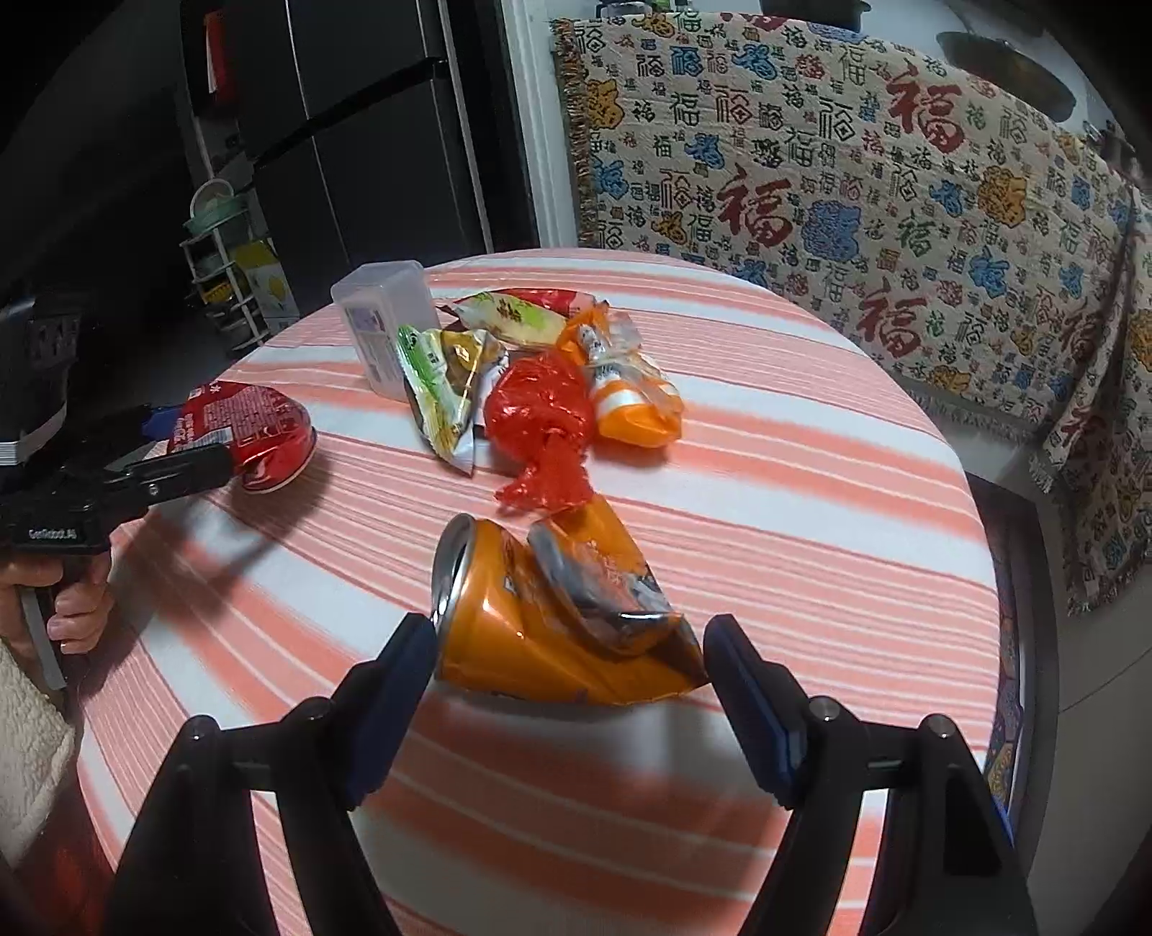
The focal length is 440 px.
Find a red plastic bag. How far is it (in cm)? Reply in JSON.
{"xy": [538, 411], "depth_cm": 19.4}
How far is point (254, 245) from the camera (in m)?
1.105
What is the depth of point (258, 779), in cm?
5.2
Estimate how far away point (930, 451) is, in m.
0.202
